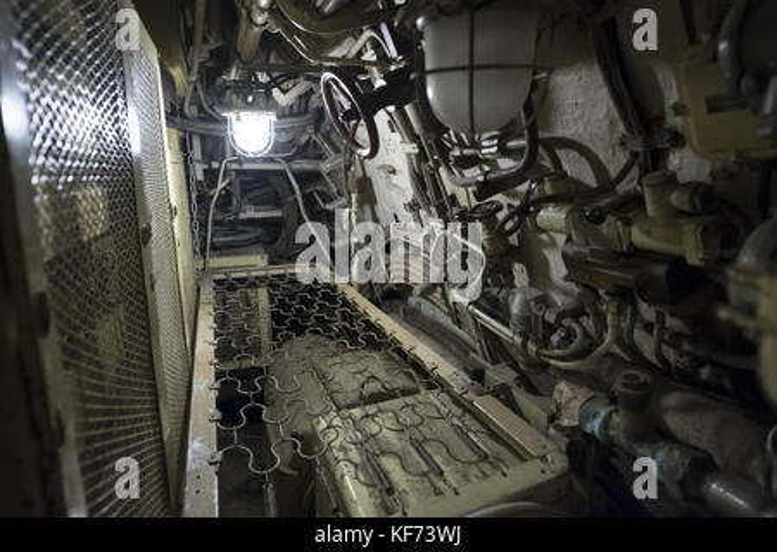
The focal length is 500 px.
Question: Give an estimate of the overall length of the perforated metal panel located at (159, 247).
Answer: It comes to about 1.08 metres.

Question: Longest side of the valve handwheel located at (349, 112) — how long?
Answer: About 0.23 metres.

